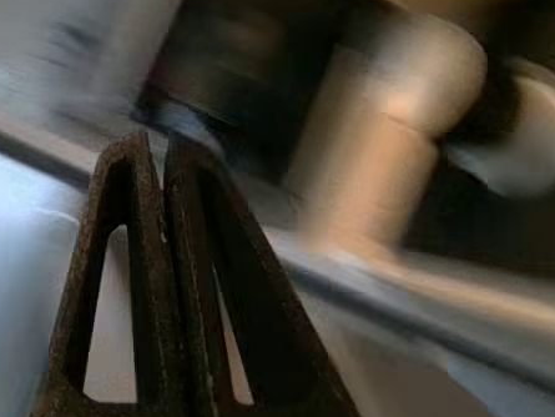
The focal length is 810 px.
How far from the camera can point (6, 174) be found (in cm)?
64.3

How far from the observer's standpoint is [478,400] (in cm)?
89.7

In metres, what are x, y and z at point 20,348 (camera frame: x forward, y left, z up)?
(0.643, 0.213, -0.117)

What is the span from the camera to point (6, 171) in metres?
0.644

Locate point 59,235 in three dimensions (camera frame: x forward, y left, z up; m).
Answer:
(0.657, 0.183, -0.023)

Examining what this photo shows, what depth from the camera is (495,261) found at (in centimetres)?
75.8

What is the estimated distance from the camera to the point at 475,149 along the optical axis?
2.526ft

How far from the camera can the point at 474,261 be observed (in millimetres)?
779

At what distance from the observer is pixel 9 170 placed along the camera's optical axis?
25.48 inches

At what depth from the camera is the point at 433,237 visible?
33.07 inches

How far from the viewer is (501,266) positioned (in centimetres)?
74.4
